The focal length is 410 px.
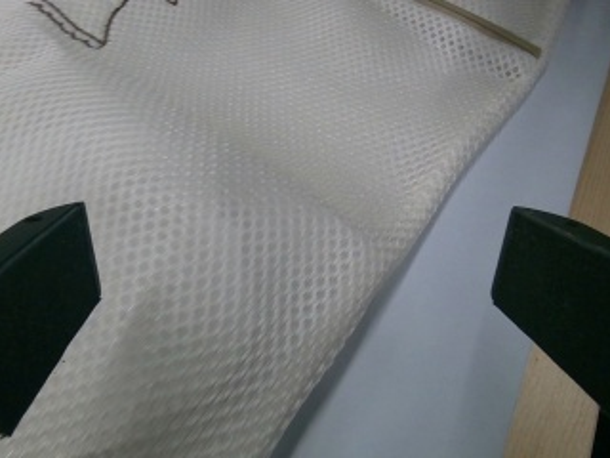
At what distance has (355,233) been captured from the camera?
5.56 inches

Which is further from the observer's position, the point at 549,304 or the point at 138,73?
the point at 138,73

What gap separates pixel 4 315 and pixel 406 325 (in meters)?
0.120

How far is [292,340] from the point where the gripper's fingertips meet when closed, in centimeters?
2.8

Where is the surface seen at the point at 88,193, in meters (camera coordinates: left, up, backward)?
(0.073, 0.012, -0.133)

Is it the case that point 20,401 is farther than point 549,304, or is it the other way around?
point 549,304

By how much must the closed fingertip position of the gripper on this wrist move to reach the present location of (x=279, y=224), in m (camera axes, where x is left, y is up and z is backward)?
(0.008, 0.008, -0.021)

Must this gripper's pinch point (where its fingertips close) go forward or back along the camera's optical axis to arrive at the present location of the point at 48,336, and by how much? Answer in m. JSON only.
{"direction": "back", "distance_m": 0.042}

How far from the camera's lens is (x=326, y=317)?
127 millimetres

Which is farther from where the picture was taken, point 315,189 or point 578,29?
point 578,29

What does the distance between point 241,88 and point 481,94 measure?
11.1 cm

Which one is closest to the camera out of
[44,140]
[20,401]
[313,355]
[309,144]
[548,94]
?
[20,401]

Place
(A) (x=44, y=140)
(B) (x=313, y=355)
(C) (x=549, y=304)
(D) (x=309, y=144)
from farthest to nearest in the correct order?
(D) (x=309, y=144), (A) (x=44, y=140), (B) (x=313, y=355), (C) (x=549, y=304)

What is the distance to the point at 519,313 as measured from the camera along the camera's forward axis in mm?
90

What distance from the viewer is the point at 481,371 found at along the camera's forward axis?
0.143m

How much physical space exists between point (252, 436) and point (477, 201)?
0.125m

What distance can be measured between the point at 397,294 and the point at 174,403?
83mm

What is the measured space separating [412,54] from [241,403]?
181 mm

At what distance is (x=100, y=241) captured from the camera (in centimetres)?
12.4

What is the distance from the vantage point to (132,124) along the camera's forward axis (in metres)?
0.153

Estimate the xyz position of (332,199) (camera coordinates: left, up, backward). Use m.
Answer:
(-0.010, 0.011, -0.156)

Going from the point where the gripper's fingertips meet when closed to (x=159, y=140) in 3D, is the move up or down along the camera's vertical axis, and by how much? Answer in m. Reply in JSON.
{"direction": "up", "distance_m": 0.040}

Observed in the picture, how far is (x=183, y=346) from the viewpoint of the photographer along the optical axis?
0.112m

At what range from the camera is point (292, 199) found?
0.463 feet

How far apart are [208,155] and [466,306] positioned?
0.107 m

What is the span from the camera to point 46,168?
137mm

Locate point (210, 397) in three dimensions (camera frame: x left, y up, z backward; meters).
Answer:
(0.026, -0.047, -0.112)
